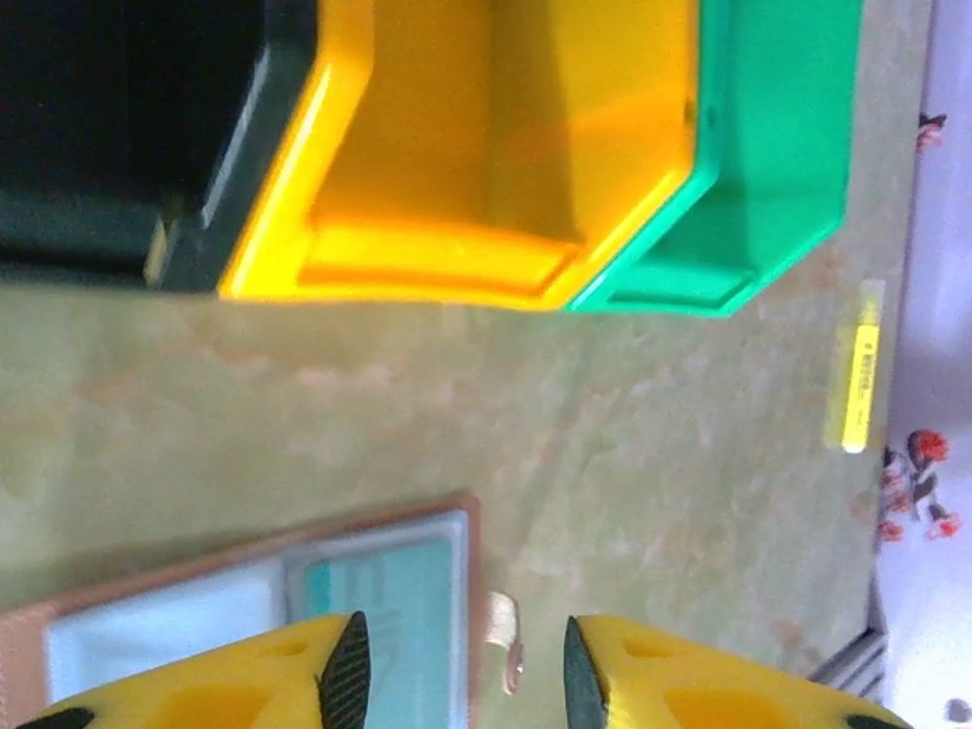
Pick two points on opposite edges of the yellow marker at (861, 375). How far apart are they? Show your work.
Physical size ≈ 13.3 cm
Edge pixels: (853, 452), (873, 281)
Apparent size = √((873 − 853)² + (452 − 281)²) = 172 px
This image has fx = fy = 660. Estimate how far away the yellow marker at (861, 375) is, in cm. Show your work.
Depth = focal length × physical size ÷ apparent size = 660 × 13.3 ÷ 172 = 51.0 cm
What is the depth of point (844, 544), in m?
0.55
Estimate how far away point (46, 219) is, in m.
0.12
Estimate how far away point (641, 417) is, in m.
0.33
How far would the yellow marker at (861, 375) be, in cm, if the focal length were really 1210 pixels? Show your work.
Depth = focal length × physical size ÷ apparent size = 1210 × 13.3 ÷ 172 = 93.6 cm
